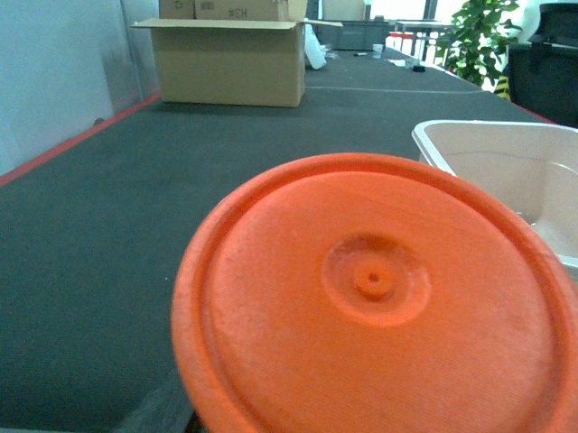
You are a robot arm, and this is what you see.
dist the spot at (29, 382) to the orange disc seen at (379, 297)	15 inches.
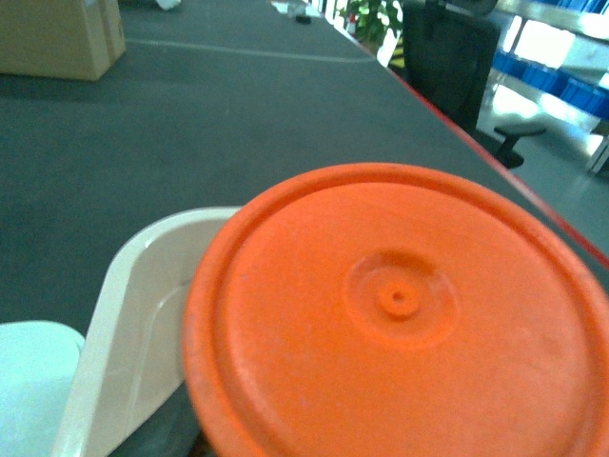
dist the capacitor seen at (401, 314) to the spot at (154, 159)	24 inches.
